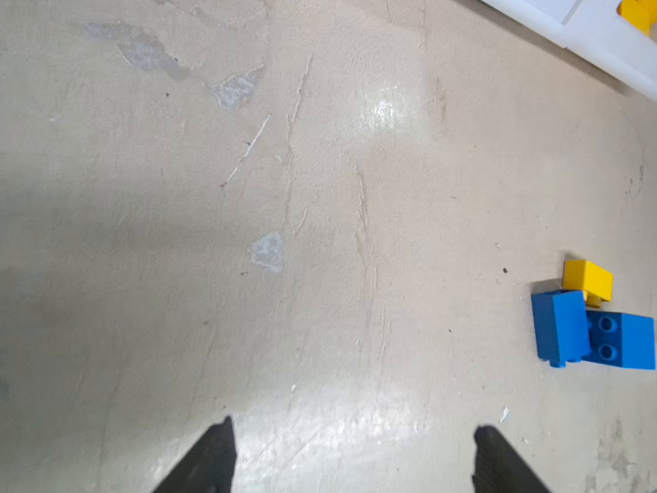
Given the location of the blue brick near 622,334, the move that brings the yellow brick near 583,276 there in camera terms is 0.6 inches to the right, 1.2 inches down and 0.7 inches back.
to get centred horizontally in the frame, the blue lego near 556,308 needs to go left.
